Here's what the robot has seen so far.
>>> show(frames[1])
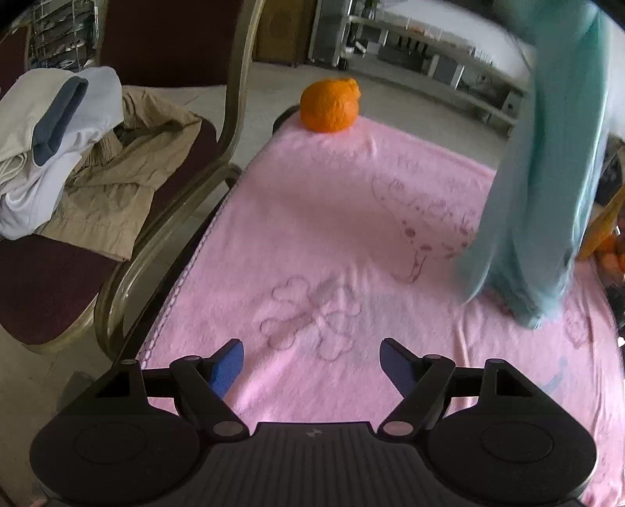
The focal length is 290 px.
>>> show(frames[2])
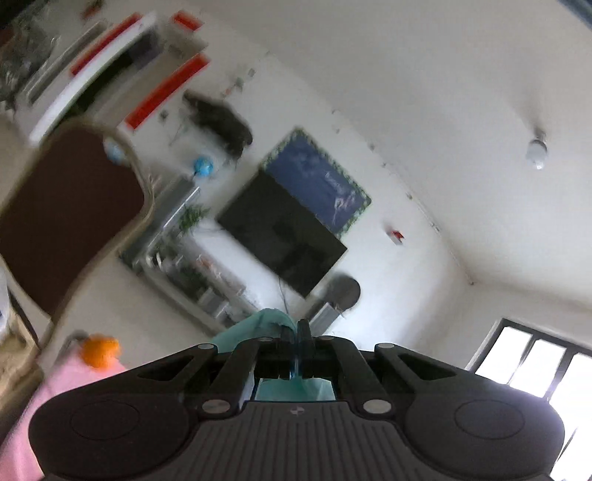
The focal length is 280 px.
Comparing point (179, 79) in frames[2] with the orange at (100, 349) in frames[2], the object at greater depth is point (179, 79) in frames[2].
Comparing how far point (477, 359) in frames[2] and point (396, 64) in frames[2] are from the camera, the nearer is point (396, 64) in frames[2].
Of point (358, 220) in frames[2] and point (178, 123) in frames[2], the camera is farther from point (358, 220) in frames[2].
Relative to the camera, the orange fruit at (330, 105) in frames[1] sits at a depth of 39 centimetres.
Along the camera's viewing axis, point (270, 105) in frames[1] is 132 centimetres out.
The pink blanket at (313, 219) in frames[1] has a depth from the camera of 32 centimetres.
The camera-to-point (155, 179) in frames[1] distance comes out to 25 centimetres.
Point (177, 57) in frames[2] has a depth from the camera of 229 centimetres.
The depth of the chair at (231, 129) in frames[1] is 38 centimetres.
